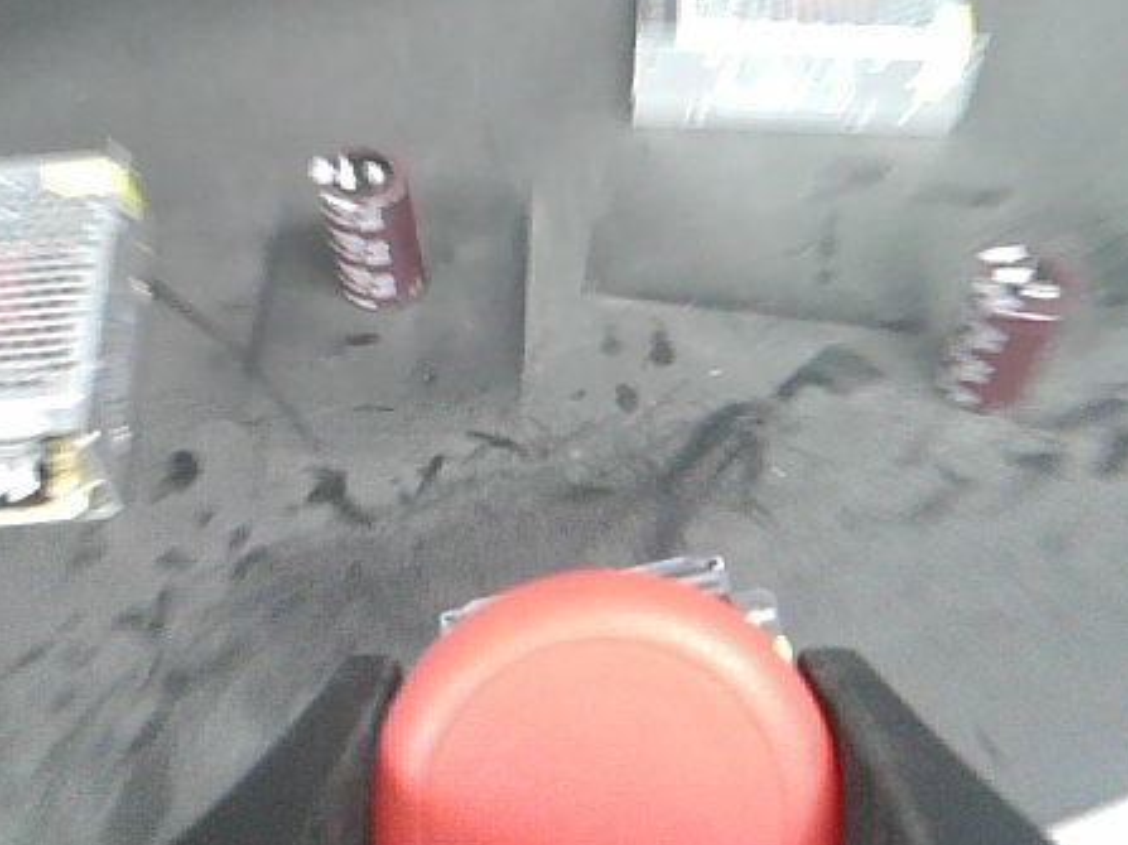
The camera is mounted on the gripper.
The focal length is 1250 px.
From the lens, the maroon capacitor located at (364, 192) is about 41 centimeters away.
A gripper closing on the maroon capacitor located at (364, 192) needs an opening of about 3 centimeters.
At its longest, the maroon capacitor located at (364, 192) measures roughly 6 centimeters.
